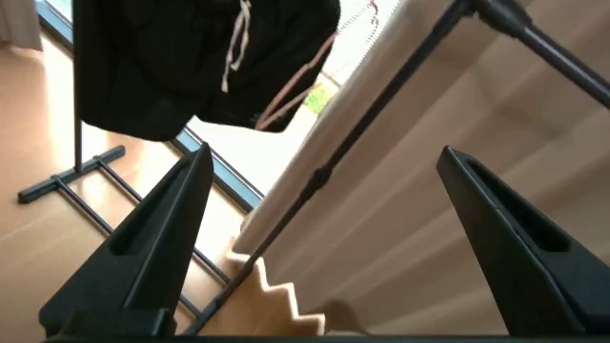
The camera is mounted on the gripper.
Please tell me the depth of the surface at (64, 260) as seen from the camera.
100.1 cm from the camera.

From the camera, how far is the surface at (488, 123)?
61.6 cm or so.

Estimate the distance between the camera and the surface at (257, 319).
That's 117.2 cm.

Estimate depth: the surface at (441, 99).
61.0 cm or so.

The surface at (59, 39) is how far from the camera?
The surface at (59, 39) sits about 143.7 cm away.

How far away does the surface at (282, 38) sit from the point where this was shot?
Somewhere near 59.9 cm.

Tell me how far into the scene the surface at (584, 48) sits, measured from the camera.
49.8 cm, roughly.

